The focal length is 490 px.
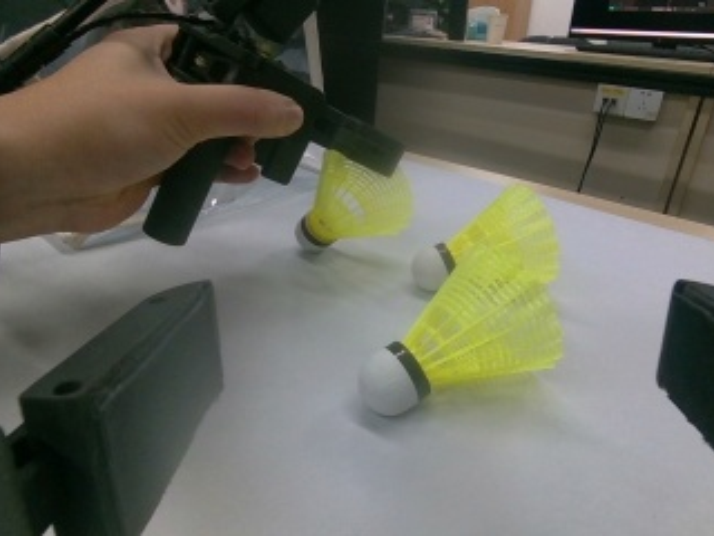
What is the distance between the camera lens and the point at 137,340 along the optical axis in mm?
69

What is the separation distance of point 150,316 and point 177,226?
0.202 metres

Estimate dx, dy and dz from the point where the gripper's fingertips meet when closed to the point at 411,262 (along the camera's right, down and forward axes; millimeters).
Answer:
(19, -10, 212)

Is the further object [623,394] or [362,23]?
[362,23]

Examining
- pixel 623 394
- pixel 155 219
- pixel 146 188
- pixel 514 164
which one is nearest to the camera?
pixel 623 394

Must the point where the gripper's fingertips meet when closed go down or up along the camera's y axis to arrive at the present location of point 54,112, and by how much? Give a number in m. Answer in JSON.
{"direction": "up", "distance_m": 0.065}

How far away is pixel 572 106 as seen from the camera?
1375 millimetres

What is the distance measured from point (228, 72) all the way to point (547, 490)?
0.214 metres

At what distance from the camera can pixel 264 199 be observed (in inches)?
16.65

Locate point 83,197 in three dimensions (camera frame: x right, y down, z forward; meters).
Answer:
(-0.114, -0.029, 0.212)

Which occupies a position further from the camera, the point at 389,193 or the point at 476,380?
the point at 389,193

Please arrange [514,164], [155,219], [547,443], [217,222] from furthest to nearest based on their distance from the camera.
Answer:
1. [514,164]
2. [217,222]
3. [155,219]
4. [547,443]

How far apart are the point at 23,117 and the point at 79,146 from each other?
0.067 feet

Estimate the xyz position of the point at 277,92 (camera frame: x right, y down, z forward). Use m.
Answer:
(-0.035, -0.079, 0.223)

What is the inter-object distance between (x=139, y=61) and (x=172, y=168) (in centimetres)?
5.6

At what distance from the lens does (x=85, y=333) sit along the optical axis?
0.829 ft

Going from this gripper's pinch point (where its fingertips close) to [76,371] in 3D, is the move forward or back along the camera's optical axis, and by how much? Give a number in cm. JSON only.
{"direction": "back", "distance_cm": 4.9}

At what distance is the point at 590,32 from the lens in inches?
61.81

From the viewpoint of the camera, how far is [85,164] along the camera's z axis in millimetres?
198

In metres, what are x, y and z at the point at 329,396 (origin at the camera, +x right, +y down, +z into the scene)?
(-0.012, 0.056, 0.212)

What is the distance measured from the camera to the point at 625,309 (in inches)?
10.87

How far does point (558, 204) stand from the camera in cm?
42.8

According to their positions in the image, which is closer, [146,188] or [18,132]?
[18,132]

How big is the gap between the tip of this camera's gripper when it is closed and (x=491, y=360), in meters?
0.098

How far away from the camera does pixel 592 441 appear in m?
0.188

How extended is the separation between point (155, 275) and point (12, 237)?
3.81 inches

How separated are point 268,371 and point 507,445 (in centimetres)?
11.0
